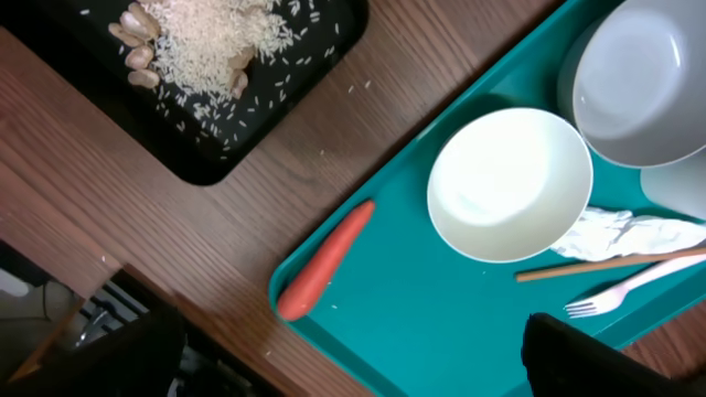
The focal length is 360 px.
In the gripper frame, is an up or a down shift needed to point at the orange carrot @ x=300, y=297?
down

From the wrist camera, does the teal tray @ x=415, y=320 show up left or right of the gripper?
right

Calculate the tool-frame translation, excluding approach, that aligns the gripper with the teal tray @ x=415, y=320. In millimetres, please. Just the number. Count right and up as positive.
(61, -195)

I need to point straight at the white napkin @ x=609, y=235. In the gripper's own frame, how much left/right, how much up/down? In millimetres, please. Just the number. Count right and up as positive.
(221, -91)

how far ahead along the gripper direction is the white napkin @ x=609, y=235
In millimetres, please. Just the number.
193

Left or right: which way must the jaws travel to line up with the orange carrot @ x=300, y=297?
left

